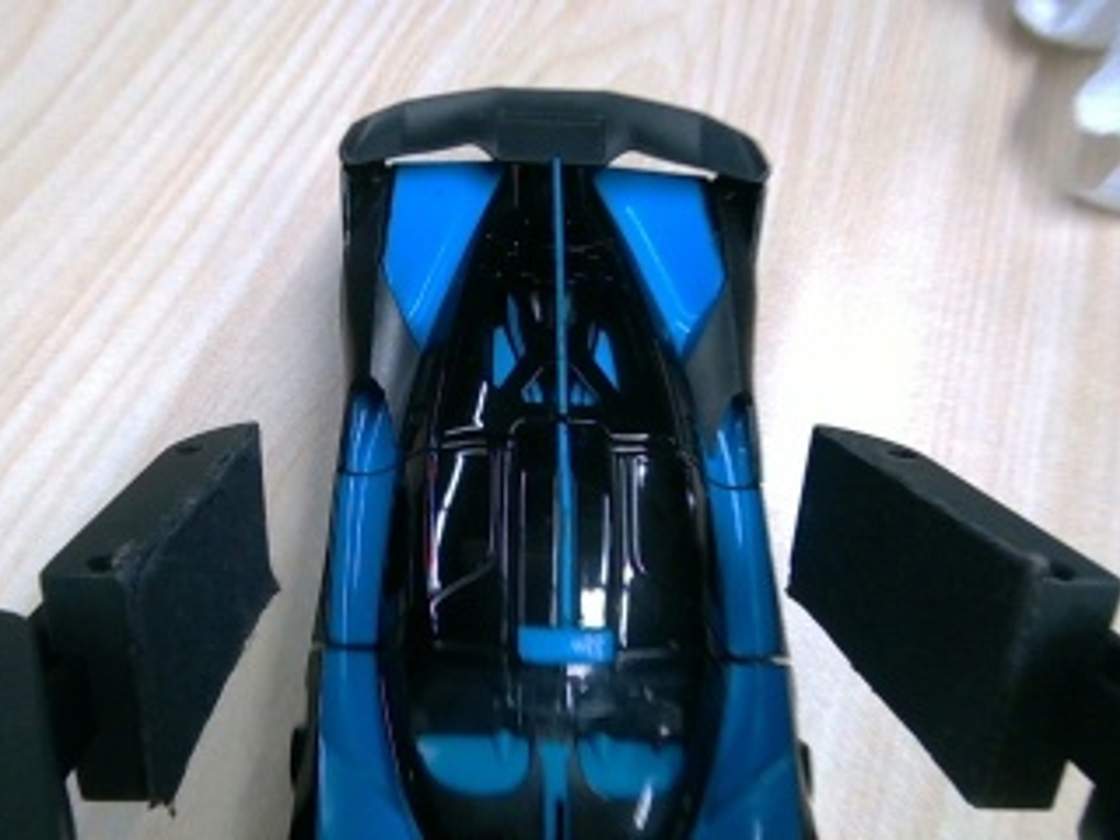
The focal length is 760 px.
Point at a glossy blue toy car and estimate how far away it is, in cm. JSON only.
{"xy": [551, 673], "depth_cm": 8.4}
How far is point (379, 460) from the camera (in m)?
0.097
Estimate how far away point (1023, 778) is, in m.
0.059
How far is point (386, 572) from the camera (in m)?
0.092
